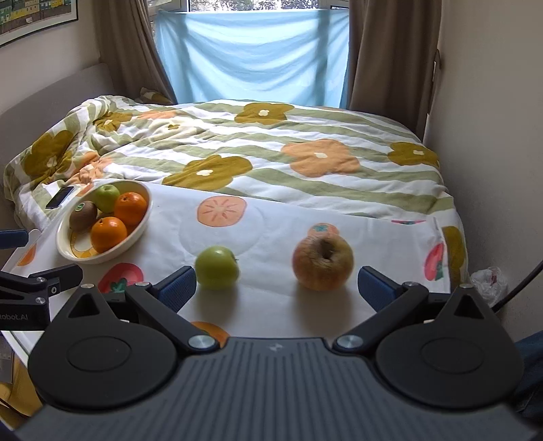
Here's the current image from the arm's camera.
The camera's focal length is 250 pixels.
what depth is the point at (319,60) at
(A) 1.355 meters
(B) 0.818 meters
(A) 1.355 meters
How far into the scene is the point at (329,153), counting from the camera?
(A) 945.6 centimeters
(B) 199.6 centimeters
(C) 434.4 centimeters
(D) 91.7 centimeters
(D) 91.7 centimeters
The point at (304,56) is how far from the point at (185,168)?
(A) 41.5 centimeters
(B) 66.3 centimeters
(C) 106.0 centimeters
(C) 106.0 centimeters
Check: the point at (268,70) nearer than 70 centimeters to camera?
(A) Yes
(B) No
(B) No
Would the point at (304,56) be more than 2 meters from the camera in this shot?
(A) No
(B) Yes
(A) No
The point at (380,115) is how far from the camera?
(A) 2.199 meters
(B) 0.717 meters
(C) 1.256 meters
(C) 1.256 meters
